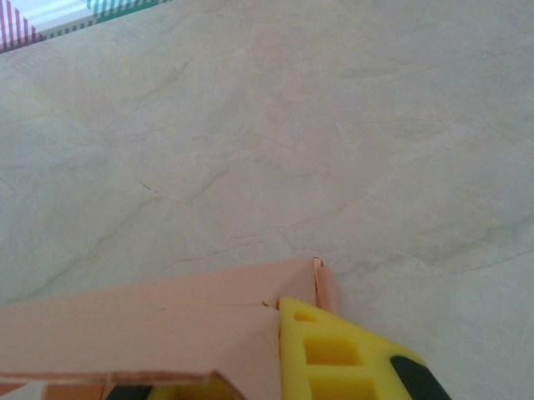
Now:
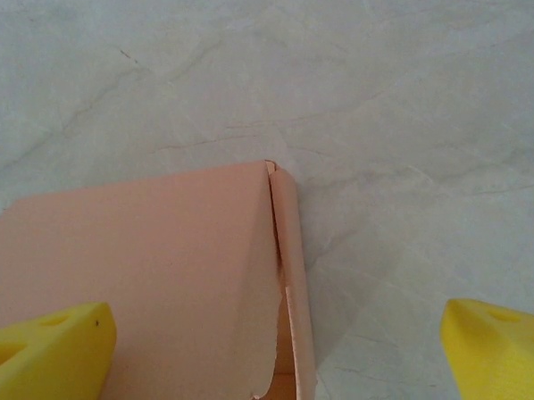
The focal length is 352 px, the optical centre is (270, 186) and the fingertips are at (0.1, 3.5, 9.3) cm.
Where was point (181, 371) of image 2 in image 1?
out of view
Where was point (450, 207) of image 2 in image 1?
[446, 286]
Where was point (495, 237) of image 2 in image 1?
[494, 309]
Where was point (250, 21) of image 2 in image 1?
[250, 152]
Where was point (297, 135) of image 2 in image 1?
[298, 237]
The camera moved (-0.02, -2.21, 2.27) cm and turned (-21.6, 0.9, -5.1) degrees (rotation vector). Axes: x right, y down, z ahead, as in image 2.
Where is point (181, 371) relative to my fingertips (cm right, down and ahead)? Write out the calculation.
Same point in image 1: out of view, so can't triangulate
Depth by eye ≈ 9.1 cm
Right of the camera = (x - centre x) · depth / focal length = (181 - 270) · 9.1 / 352 = -2.3 cm
Down from the camera = (y - centre y) · depth / focal length = (371 - 186) · 9.1 / 352 = 4.8 cm
From the fingertips = (right, down, depth) - fingertips = (-2.3, 4.8, 9.1) - (0.1, 3.5, 9.3) = (-2.4, 1.3, -0.2) cm
Between the fingers? maybe
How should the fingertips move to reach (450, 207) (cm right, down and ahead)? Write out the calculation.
Same point in image 1: (446, 286)
Lens distortion: small
Without the rotation = (446, 286) rotated by (21.6, -0.9, 5.1) degrees = (429, 165)
Shift in y = 165 - 207 = -42 px
Pixels from centre = 165 - 186 = -21 px
Depth = (focal length · move down - pixels from centre · move ahead) / shift = (352 · (-2.21) - (-21) · 2.27) / (-42) = (-777.92 - (-47.67)) / (-42) = -730.25 / (-42) = 17.4 cm
Right of the camera = (x - centre x) · depth / focal length = (450 - 270) · 17.4 / 352 = 8.9 cm
Down from the camera = (y - centre y) · depth / focal length = (207 - 186) · 17.4 / 352 = 1.0 cm
From the fingertips = (right, down, depth) - fingertips = (8.9, 1.0, 17.4) - (0.1, 3.5, 9.3) = (8.8, -2.5, 8.1) cm
Between the fingers? no
